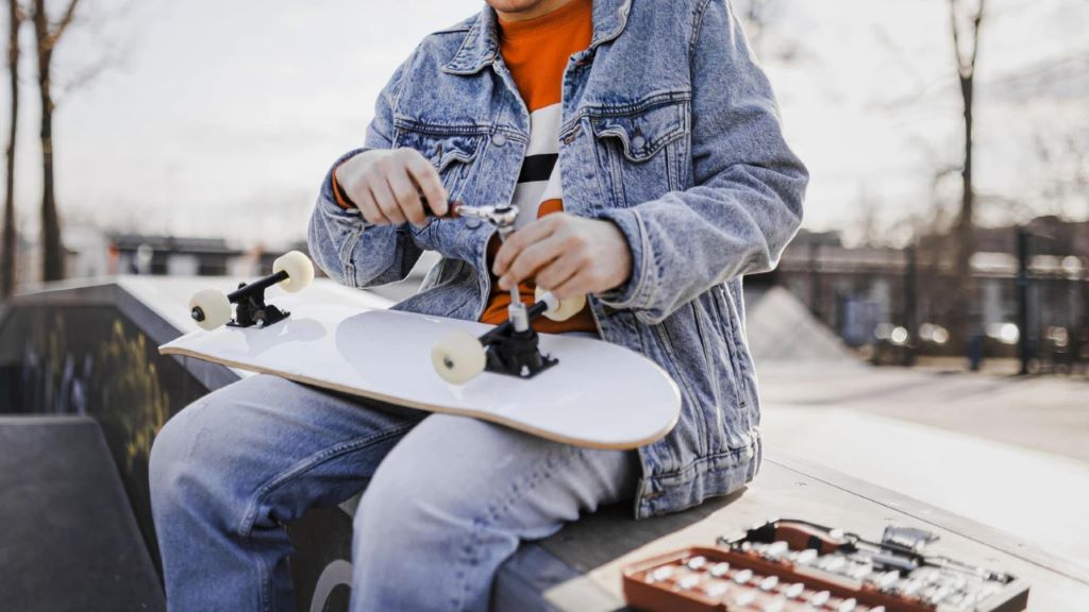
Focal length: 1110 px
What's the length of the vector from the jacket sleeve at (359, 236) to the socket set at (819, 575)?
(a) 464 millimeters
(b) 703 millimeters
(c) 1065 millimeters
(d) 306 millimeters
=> b
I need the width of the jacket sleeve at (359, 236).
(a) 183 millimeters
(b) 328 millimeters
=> a
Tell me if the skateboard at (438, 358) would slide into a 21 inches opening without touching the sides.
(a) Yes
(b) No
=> a
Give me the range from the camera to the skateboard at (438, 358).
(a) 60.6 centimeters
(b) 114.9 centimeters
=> b
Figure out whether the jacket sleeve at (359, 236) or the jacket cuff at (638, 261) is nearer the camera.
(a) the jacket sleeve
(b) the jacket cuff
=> b
